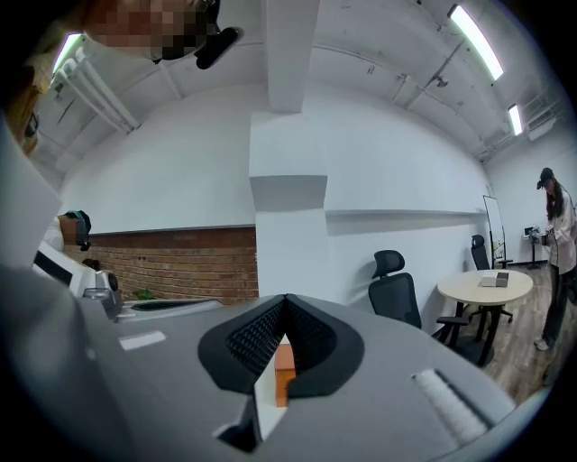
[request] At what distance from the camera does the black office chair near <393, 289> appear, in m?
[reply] 0.784 meters
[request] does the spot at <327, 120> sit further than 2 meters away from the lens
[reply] No
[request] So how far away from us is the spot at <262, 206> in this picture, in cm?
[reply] 76.1 centimeters
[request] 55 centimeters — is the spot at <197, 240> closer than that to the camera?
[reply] No
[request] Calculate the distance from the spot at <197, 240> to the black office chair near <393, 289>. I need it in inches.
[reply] 57.8 inches
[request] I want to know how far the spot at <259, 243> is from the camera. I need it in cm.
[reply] 75.0 centimeters
